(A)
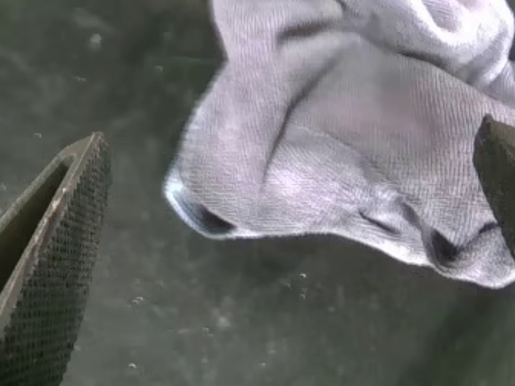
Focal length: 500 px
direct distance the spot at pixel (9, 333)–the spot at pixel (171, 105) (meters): 0.125
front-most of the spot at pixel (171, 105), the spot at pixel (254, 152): spot at pixel (254, 152)
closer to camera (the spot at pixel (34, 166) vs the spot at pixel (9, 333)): spot at pixel (9, 333)
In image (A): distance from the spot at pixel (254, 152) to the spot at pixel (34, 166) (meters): 0.082
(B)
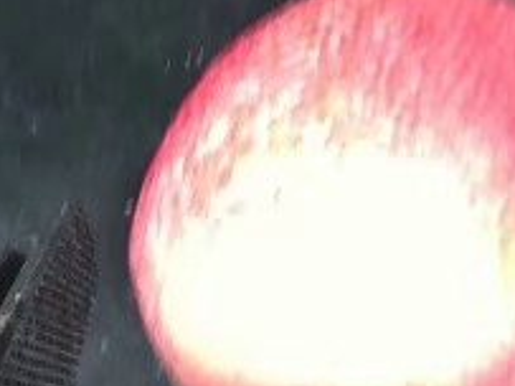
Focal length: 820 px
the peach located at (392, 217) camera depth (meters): 0.080
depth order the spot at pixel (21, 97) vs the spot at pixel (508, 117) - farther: spot at pixel (21, 97)
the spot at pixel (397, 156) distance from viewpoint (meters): 0.081
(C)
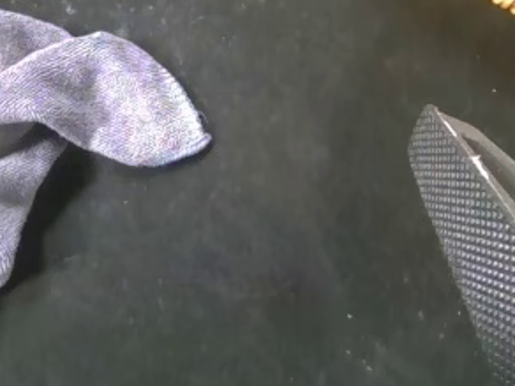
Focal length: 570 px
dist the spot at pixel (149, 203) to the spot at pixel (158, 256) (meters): 0.023
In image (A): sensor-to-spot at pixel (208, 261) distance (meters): 0.192
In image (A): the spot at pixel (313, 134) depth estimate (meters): 0.154
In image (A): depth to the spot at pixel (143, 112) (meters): 0.181
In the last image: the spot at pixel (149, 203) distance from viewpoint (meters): 0.246
